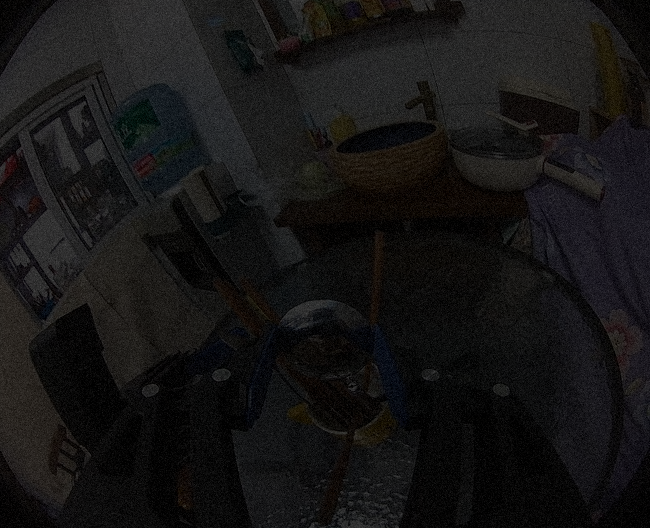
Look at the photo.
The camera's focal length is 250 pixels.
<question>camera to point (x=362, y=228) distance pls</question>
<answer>107.5 cm</answer>
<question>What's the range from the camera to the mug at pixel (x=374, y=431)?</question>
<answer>20.4 cm</answer>
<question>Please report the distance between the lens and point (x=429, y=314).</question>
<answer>37.2 cm</answer>
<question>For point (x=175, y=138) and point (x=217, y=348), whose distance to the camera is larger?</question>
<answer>point (x=175, y=138)</answer>
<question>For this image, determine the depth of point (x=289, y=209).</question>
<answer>88.1 cm</answer>
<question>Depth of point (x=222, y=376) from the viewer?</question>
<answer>7.3 cm</answer>
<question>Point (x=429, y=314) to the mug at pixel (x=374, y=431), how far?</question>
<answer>22.2 cm</answer>
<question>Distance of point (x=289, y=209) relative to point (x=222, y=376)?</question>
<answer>84.4 cm</answer>
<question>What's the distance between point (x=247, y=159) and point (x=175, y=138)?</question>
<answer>28.0 cm</answer>
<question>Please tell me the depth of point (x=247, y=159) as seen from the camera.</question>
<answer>79.9 cm</answer>
